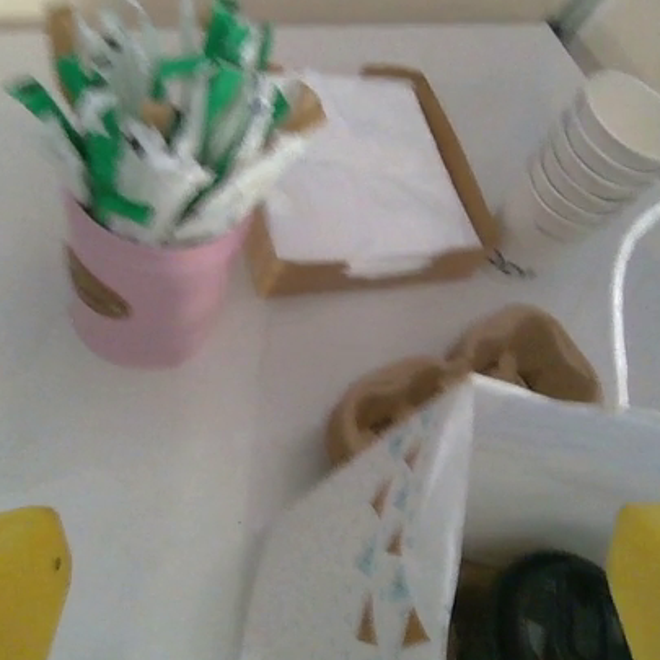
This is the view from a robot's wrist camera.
Q1. For alignment with the pink cup at column 147, row 303, is a rightward move of the end effector required?
A. Yes
B. No
A1. B

Q2. Does the end effector need a leftward or rightward shift to align with the cardboard napkin box at column 277, row 276?
A. right
B. left
A2. B

Q3. Need depth of the cardboard napkin box at column 277, row 276 from the camera.
A. 33 centimetres
B. 22 centimetres
C. 73 centimetres
D. 49 centimetres
A3. D

Q4. So how far away from us is the pink cup at column 147, row 303 in this picture?
A. 76 centimetres
B. 153 centimetres
C. 38 centimetres
A4. C

